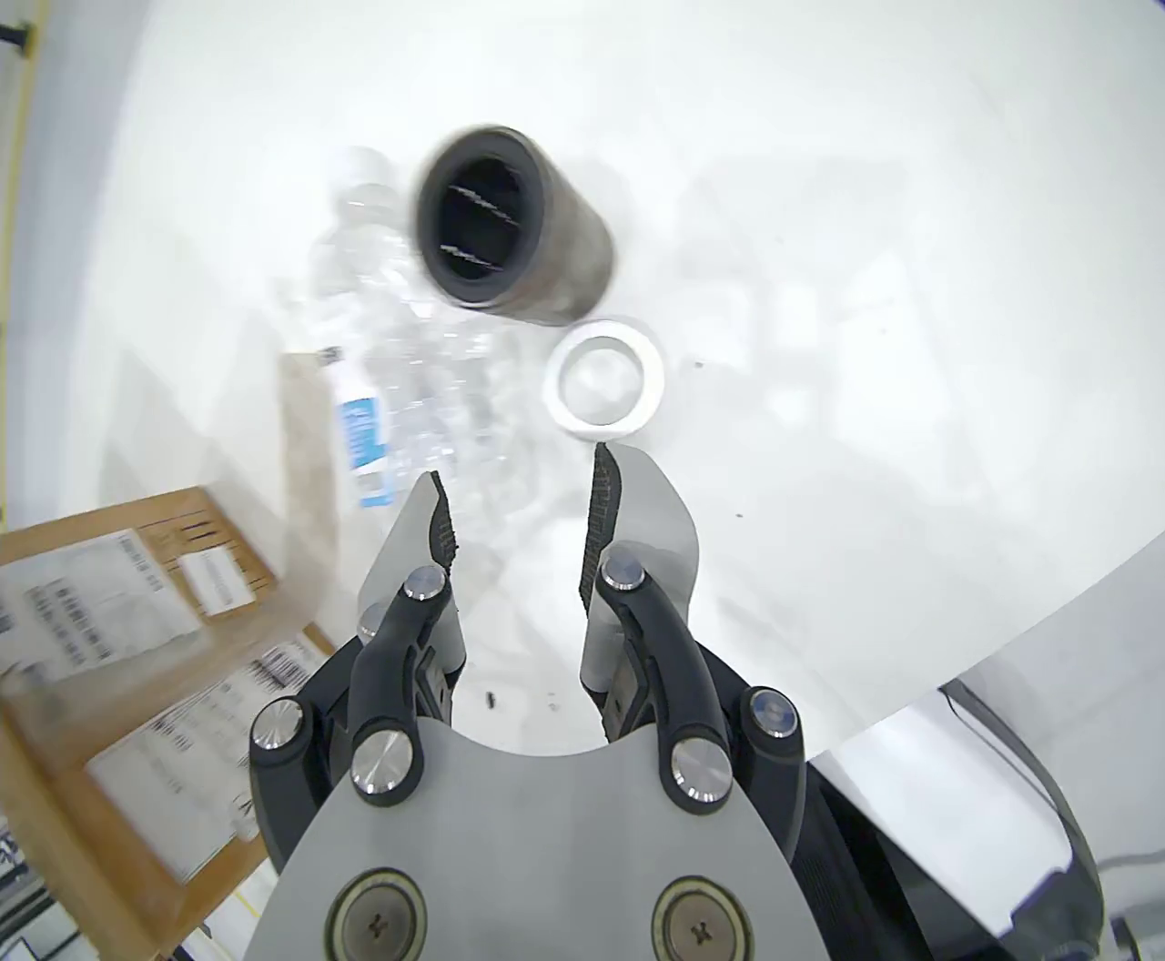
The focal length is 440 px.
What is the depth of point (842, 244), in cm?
15.3
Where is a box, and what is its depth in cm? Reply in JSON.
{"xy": [179, 679], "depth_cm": 24.1}
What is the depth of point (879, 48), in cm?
13.7
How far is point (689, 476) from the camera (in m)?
0.190
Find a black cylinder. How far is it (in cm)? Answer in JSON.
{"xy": [483, 205], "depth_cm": 14.1}
